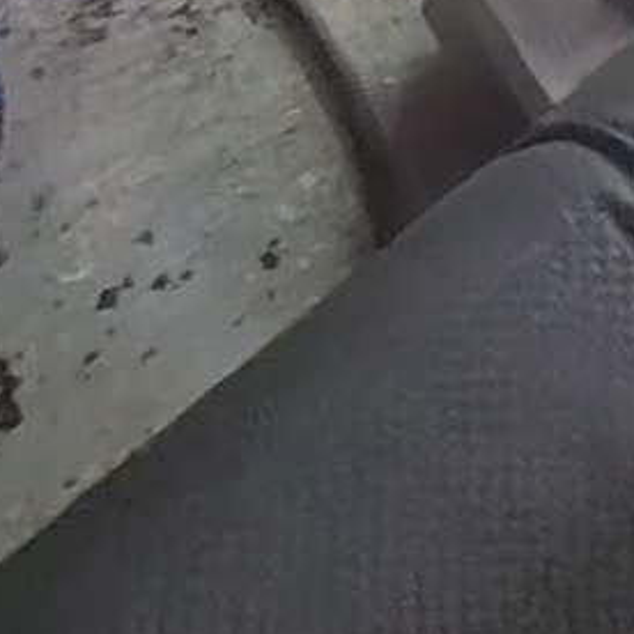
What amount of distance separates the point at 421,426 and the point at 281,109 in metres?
0.77

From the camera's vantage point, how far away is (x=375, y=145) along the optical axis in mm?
1080

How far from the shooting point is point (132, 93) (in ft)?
3.83

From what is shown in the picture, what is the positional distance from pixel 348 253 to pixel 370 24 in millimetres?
233

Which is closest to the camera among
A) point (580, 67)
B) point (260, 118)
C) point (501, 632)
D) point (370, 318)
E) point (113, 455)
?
point (501, 632)

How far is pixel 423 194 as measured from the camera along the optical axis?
3.519 feet

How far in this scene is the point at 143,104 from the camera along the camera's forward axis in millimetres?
1162

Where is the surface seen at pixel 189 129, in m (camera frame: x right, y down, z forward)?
(-0.114, -0.168, 1.158)

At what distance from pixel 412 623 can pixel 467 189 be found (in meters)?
0.18

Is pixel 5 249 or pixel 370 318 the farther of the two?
pixel 5 249

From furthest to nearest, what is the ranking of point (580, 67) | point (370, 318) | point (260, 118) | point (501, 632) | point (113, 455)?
point (260, 118) → point (113, 455) → point (580, 67) → point (370, 318) → point (501, 632)

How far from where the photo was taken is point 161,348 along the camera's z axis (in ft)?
3.50

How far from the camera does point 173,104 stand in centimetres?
116.4

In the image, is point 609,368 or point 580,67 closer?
point 609,368

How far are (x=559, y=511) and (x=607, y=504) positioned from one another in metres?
0.02

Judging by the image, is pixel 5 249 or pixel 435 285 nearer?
pixel 435 285

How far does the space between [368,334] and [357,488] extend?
62 millimetres

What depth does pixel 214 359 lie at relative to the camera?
3.537ft

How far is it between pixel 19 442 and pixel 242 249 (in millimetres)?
249

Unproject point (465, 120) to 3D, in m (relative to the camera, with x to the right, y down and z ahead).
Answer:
(0.122, -0.162, 1.079)

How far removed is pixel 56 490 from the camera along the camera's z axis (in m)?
1.02

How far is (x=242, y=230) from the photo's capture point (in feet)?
3.67

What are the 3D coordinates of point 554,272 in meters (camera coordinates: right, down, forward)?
(0.083, -0.016, 0.466)
